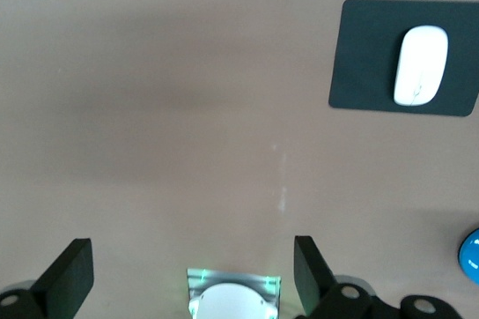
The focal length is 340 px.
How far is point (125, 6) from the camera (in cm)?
50.3
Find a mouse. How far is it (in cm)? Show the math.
Pixel: (420, 66)
Opposite edges: (414, 105), (428, 26)
Apparent size = sqrt((428 - 414)^2 + (105 - 26)^2) = 80 px
True size ≈ 11.3 cm
Distance = focal length * true size / apparent size = 340 * 11.3 / 80 = 48.0 cm
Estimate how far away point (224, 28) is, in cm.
49.7
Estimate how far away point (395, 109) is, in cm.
51.5
